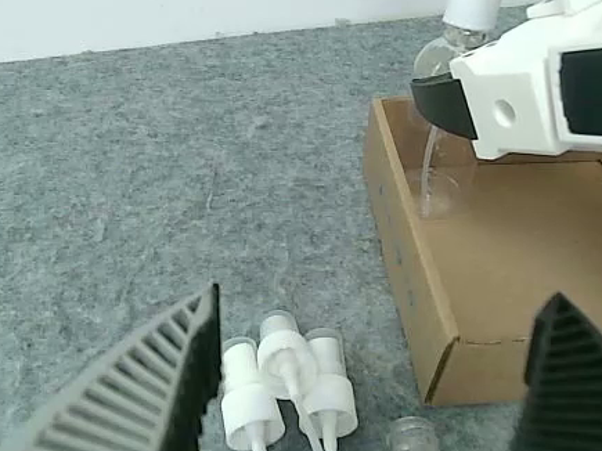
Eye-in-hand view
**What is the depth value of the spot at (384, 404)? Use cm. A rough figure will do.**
I'd estimate 29 cm.

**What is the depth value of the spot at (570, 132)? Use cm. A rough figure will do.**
I'd estimate 21 cm.

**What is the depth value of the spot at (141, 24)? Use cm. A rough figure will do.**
I'd estimate 54 cm.

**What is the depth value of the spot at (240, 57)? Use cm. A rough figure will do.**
I'd estimate 51 cm.

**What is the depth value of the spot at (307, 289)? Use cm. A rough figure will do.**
I'd estimate 34 cm.

